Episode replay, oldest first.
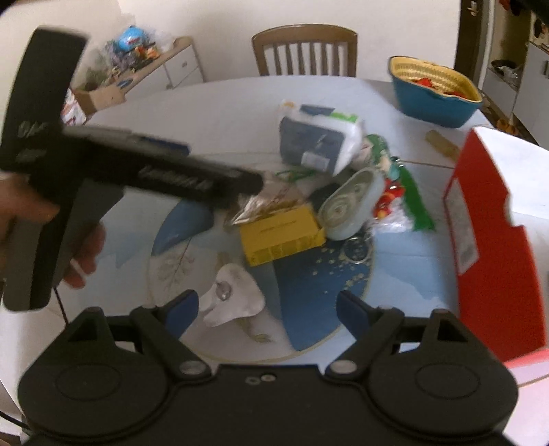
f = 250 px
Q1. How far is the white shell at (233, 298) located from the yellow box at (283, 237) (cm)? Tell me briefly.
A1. About 7.0 centimeters apart.

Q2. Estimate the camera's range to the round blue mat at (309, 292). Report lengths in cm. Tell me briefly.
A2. The depth is 22.9 centimeters.

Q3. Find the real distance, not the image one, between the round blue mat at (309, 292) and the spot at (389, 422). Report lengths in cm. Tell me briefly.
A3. About 19.3 centimeters, straight-line.

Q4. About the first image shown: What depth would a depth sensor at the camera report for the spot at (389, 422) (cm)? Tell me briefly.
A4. Maybe 3.7 centimeters.

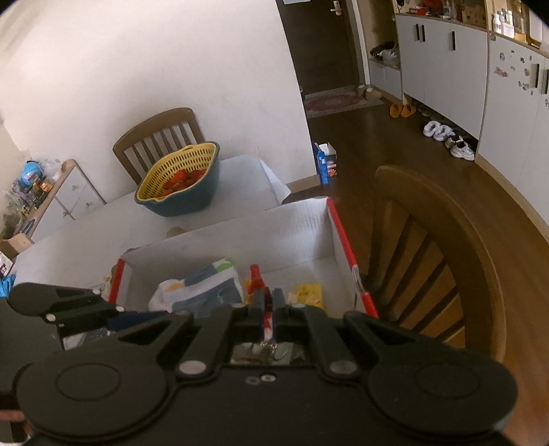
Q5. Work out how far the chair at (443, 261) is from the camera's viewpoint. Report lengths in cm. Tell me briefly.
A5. 35.4 centimeters.

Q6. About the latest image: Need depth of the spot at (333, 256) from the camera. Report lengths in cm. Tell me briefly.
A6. The depth is 34.7 centimeters.

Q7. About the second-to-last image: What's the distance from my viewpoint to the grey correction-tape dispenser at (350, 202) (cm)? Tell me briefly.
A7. Somewhere near 23.7 centimeters.

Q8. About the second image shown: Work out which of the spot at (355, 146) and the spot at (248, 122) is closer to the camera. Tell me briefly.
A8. Closer: the spot at (248, 122)

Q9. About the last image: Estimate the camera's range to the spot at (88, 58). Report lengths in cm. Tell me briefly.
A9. I'd estimate 77.0 centimeters.

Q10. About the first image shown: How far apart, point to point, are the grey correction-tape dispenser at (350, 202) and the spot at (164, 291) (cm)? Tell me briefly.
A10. Roughly 21.0 centimeters in a straight line.

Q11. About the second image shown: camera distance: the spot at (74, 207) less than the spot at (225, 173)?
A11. No

